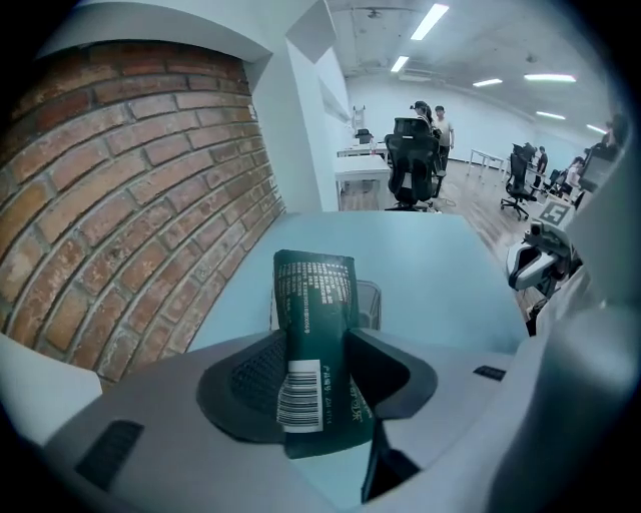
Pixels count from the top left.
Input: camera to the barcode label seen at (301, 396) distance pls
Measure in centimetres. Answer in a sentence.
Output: Relative to the camera, the barcode label seen at (301, 396) sits at a depth of 8 cm.
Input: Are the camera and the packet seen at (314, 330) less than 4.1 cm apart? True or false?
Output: False
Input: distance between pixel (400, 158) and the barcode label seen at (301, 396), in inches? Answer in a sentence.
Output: The actual distance between pixel (400, 158) and the barcode label seen at (301, 396) is close to 70 in.
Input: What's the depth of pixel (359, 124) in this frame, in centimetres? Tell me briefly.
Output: Pixel (359, 124) appears at a camera distance of 359 cm.
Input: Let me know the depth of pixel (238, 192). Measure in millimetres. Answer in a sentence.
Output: From the viewpoint of this photo, pixel (238, 192) is 438 mm away.
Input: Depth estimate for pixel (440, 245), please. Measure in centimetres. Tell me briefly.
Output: Along the camera's viewing axis, pixel (440, 245) is 38 cm out.
